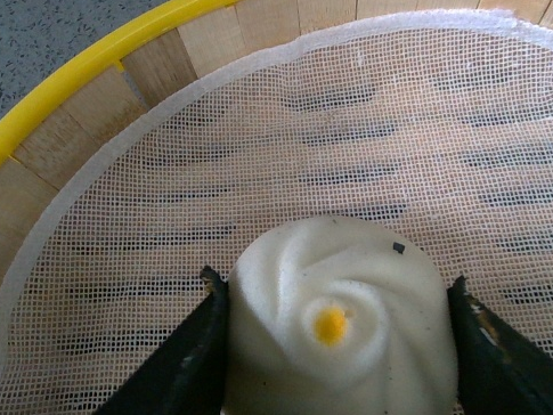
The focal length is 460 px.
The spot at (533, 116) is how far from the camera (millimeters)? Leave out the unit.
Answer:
129
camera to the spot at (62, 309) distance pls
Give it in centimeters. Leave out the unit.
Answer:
11.7
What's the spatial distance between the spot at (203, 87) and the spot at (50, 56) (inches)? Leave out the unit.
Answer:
4.4
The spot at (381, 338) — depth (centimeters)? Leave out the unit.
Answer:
7.6
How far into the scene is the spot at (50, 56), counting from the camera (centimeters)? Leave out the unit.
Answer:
20.7
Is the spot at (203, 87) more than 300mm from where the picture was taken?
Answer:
No
